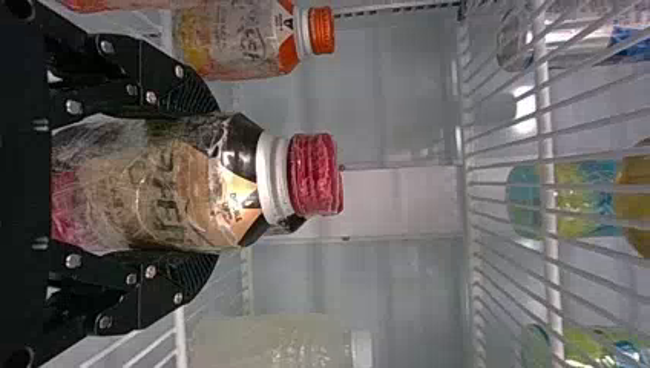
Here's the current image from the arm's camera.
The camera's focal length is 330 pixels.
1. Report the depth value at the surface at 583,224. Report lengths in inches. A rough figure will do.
That's 9 in.
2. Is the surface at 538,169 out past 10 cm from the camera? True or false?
true
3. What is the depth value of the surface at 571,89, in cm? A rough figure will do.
40 cm from the camera.
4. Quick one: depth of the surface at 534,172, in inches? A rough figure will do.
That's 10 in.
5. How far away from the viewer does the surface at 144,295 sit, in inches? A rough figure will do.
The depth is 5 in.
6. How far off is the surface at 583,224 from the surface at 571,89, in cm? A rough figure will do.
Looks like 25 cm.
